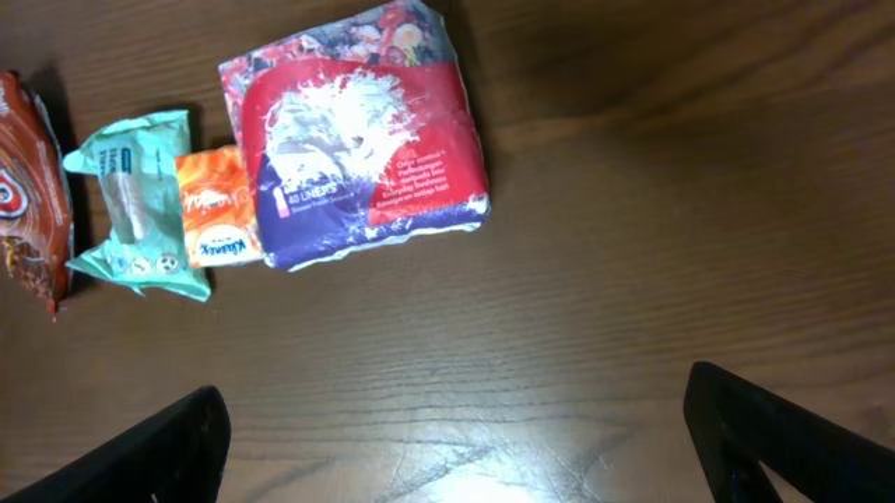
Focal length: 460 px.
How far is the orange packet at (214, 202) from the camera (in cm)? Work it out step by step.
Actual span ≈ 7.0 cm
Edges: (206, 153), (226, 264)
Span in the image = √((226 − 206)² + (264 − 153)²) = 113 px
Depth = focal length × actual span ÷ span in the image = 460 × 7.0 ÷ 113 = 28.5 cm
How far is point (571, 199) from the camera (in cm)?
27.4
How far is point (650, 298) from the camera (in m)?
0.268
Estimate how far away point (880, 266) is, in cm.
24.8
